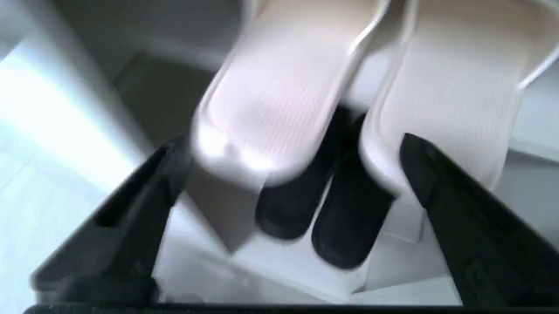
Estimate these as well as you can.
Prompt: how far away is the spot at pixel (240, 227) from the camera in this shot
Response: approximately 64.1 centimeters

